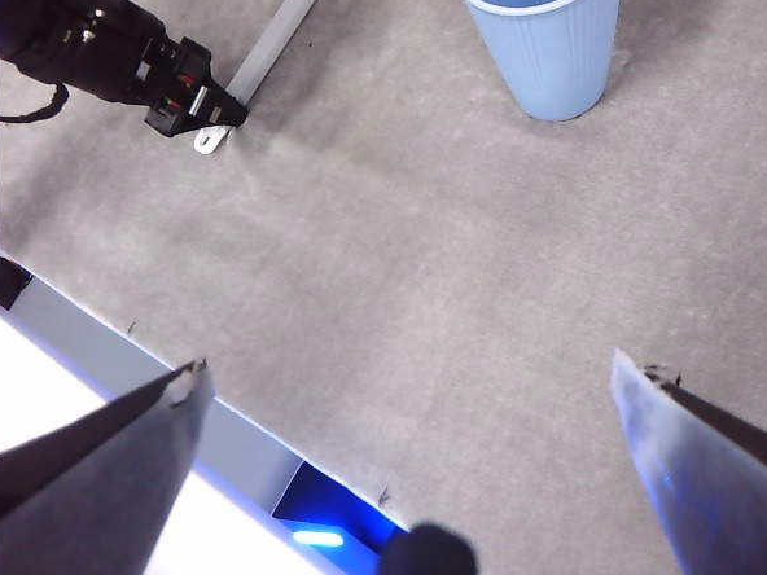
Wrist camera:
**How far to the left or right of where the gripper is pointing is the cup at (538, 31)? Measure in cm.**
right: 6

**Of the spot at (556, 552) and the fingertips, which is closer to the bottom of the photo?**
the spot at (556, 552)

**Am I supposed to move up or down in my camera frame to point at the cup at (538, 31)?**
up

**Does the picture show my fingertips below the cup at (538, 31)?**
yes

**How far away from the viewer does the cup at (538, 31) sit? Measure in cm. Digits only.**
27

